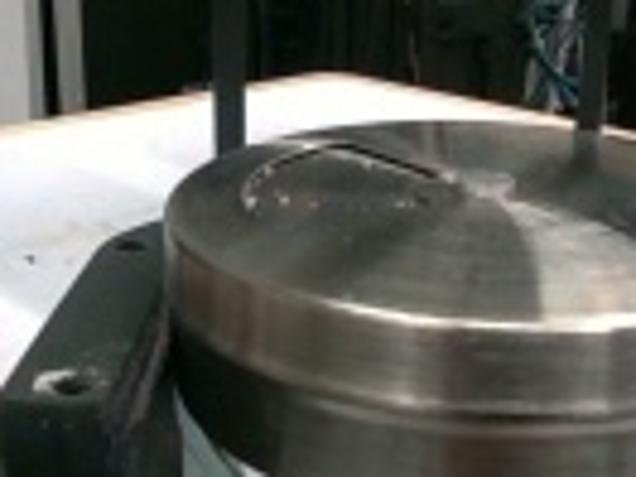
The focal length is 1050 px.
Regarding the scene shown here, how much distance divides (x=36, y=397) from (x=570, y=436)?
3.6 cm

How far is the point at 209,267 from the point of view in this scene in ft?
0.247

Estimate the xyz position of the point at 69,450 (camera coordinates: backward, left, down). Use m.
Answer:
(-0.072, 0.017, 0.014)

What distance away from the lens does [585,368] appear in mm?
66

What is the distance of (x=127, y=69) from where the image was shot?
2016 millimetres

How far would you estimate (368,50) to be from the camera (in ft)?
4.594

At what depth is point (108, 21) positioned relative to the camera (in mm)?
1966

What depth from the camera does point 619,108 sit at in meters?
2.542

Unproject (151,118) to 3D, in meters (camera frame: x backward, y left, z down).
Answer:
(-0.538, 0.084, -0.061)

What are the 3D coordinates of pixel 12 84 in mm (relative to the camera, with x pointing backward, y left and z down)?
(-1899, 547, -277)

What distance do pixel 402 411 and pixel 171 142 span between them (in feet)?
1.428

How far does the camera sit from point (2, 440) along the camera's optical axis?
73 mm

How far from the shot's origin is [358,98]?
599 mm

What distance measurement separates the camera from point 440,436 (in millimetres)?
68
